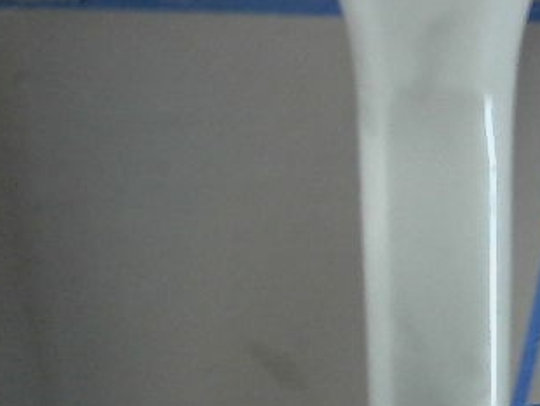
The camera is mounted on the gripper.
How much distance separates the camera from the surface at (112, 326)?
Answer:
383 millimeters
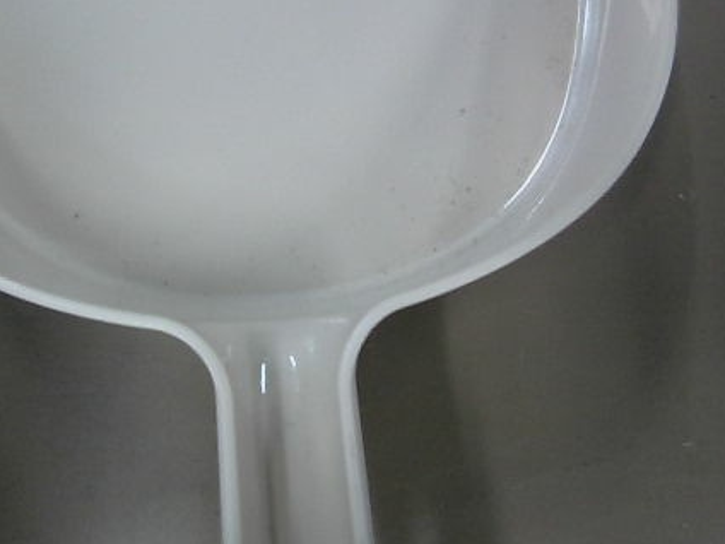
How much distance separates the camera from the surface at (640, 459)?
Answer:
231 millimeters
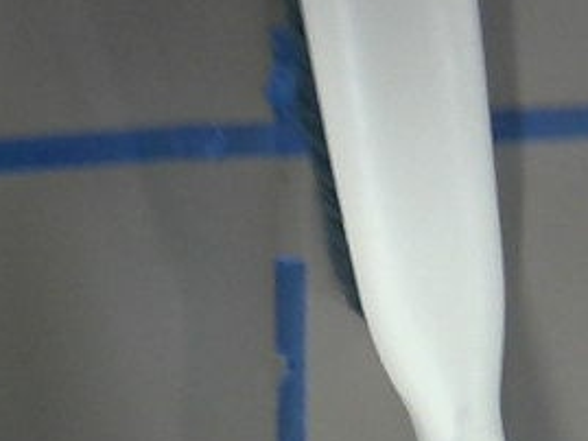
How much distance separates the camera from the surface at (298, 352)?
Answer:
326 millimeters
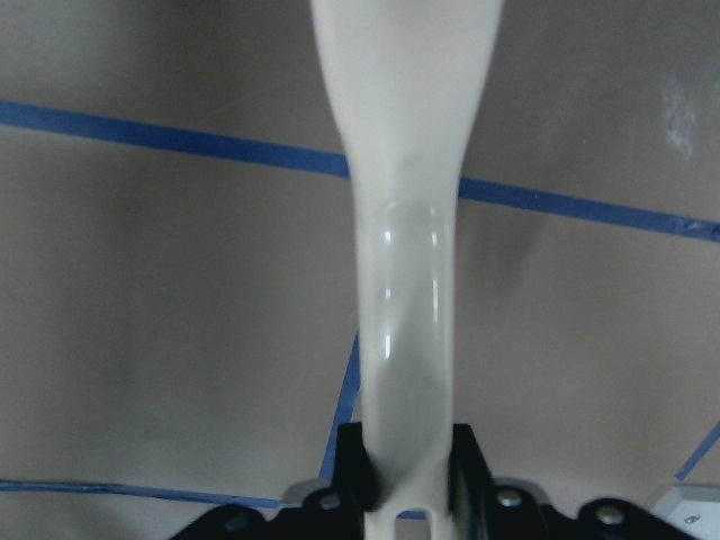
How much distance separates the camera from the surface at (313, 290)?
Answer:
256 millimeters
